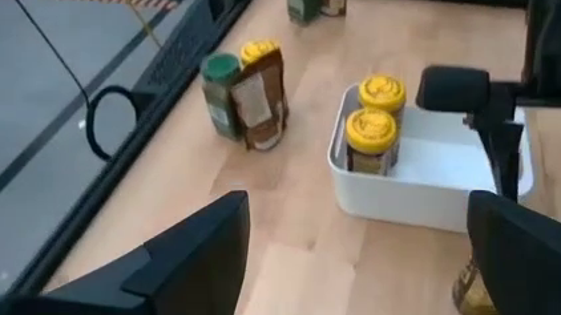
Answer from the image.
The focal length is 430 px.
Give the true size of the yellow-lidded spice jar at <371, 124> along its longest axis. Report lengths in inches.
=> 2.4
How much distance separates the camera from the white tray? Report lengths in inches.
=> 16.3
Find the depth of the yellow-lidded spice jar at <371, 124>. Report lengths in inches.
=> 16.1
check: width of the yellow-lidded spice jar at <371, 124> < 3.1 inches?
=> Yes.
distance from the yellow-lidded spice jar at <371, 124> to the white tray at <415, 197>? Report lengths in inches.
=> 3.3
